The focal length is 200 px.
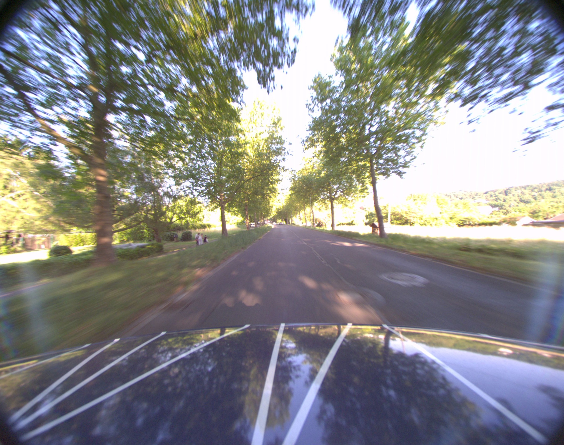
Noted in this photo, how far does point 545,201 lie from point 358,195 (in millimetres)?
52772

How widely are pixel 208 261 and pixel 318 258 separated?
455 cm

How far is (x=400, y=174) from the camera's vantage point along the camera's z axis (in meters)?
13.2

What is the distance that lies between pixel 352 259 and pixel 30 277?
14.6m

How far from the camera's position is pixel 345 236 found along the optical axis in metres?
17.6

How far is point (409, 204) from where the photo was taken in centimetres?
5426

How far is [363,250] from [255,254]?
550 cm

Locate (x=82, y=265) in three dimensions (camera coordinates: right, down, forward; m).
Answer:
(-11.28, 2.32, 11.15)

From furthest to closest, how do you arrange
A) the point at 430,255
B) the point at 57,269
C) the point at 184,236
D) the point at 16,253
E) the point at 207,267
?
the point at 184,236, the point at 16,253, the point at 57,269, the point at 430,255, the point at 207,267

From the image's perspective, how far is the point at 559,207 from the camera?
135 ft

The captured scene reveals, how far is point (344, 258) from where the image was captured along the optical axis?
27.1ft

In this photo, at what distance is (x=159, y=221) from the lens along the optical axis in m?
19.8

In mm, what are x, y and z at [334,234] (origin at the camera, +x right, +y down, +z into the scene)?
(5479, 994, 21116)

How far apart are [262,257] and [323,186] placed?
2106 centimetres

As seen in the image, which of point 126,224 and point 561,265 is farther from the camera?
point 126,224

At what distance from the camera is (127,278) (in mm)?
5549

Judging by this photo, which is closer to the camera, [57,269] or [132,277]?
[132,277]

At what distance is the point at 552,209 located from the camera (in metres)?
40.8

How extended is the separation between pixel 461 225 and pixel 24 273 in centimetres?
6750

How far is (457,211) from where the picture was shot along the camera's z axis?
4673 centimetres

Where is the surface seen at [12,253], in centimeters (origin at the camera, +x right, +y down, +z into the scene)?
(-2635, 276, 1930)

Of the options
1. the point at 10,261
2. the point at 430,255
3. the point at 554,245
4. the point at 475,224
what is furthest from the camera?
the point at 475,224

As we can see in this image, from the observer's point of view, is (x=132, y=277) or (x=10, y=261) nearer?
(x=132, y=277)
